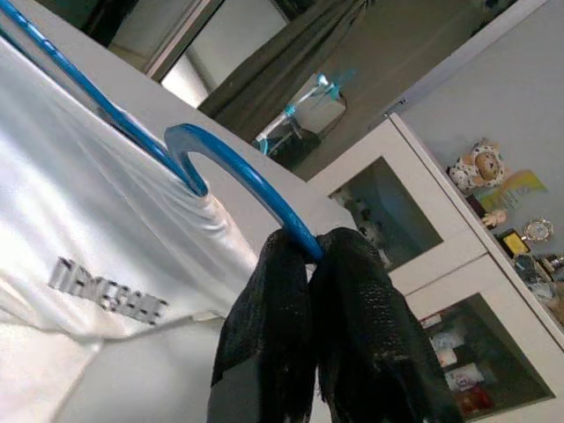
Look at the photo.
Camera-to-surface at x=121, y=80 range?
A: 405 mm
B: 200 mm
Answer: A
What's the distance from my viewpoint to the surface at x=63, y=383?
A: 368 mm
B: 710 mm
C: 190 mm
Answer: C
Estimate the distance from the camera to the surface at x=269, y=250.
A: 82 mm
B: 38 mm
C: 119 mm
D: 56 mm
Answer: A
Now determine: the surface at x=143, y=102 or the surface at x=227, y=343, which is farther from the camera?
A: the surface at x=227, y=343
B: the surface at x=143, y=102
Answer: B
